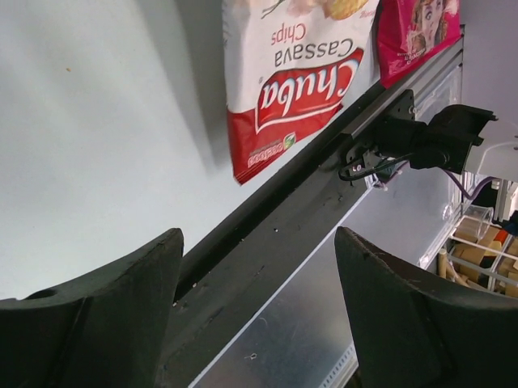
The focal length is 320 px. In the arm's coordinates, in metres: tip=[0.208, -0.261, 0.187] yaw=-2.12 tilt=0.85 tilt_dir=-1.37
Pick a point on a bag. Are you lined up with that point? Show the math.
Bag: at (294, 52)
Spot straight below the gripper: (130, 164)
Error right in the image: about 0.125 m
Error up in the image: about 0.091 m
Image right, in the arm's axes = (cos(yaw), sin(yaw)) = (cos(-2.12), sin(-2.12)) = (-0.522, -0.853)
Image up, in the arm's axes = (-sin(yaw), cos(yaw)) = (0.853, -0.522)
Move = error right * image right + error up * image up = 0.125 * (-0.522, -0.853) + 0.091 * (0.853, -0.522) = (0.012, -0.154) m
New position = tip + move = (0.208, -0.261) + (0.012, -0.154) = (0.220, -0.415) m
Distance to move = sqrt(0.012^2 + (-0.154)^2) = 0.154 m
Lined up (within 0.02 m)? 0.154 >= 0.02, so no
